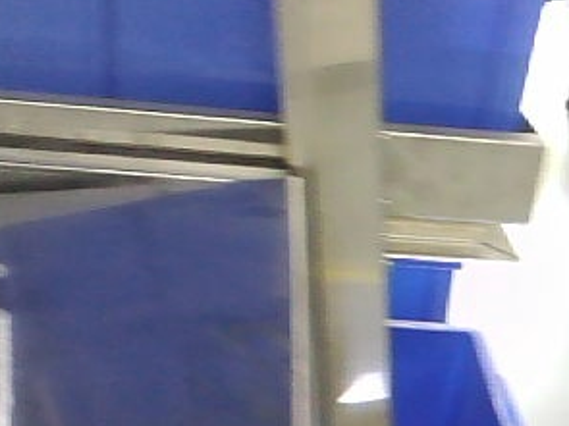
Find the depth of point [282, 209]. In cm, please. No need to be exact. Just the number. 61
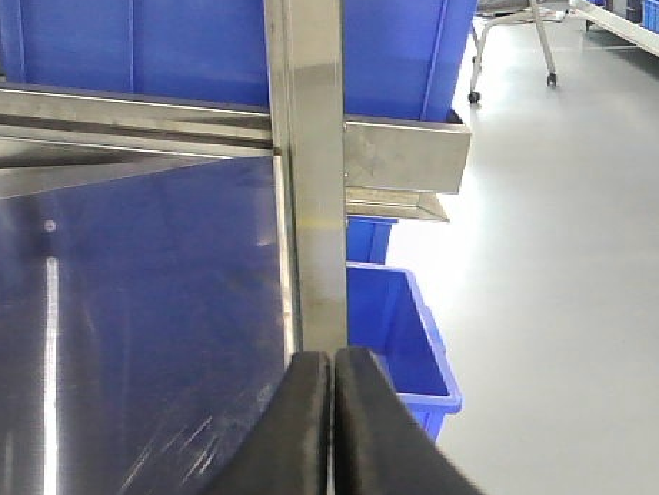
Find the depth of point [625, 329]. In cm, please. No need to be exact. Just the number. 167
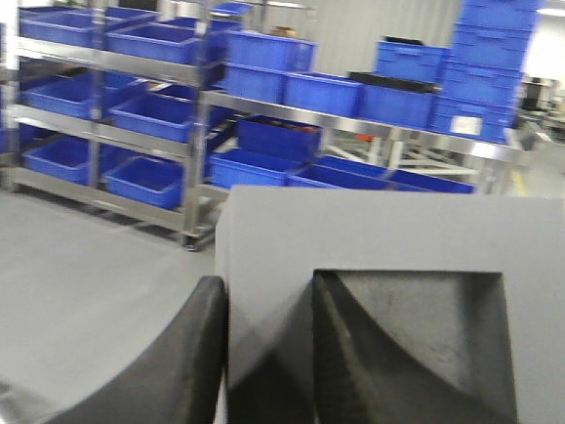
Find the depth of point [349, 364]. In cm, please. No need to be exact. Just the number. 8
